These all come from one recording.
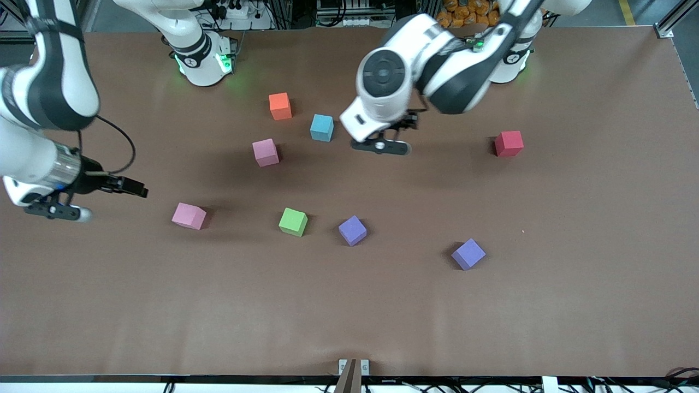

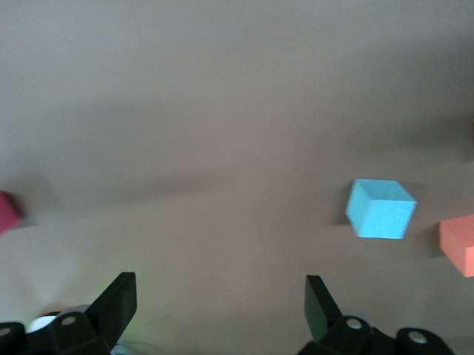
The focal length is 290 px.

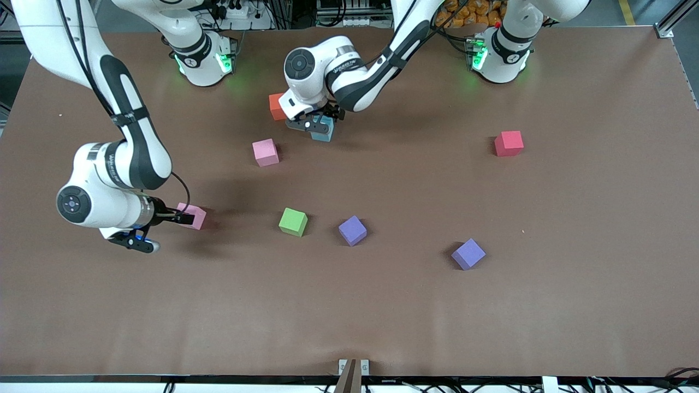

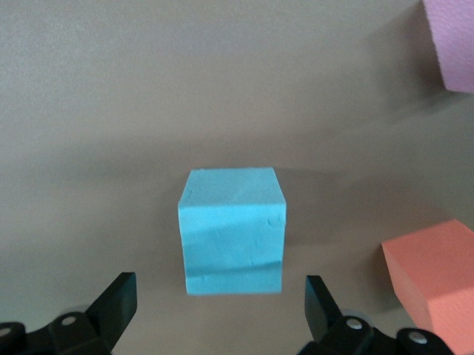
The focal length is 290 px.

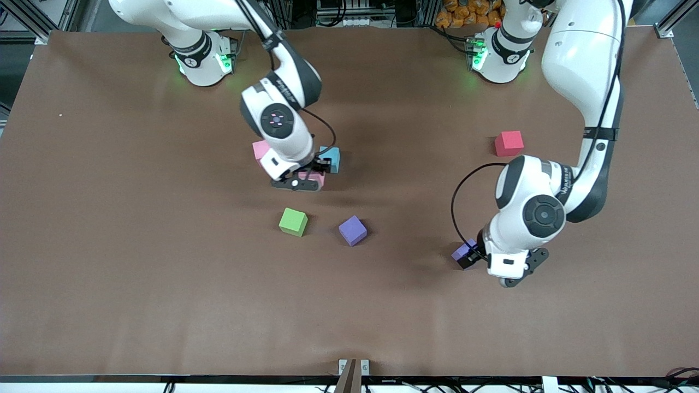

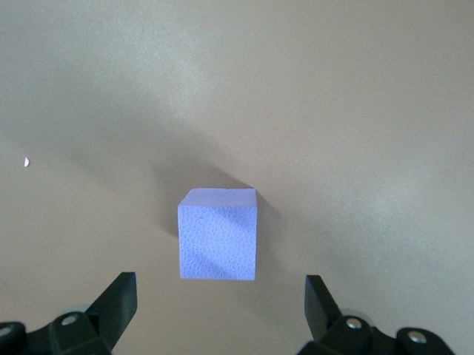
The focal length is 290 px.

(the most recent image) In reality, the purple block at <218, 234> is 59 millimeters wide.
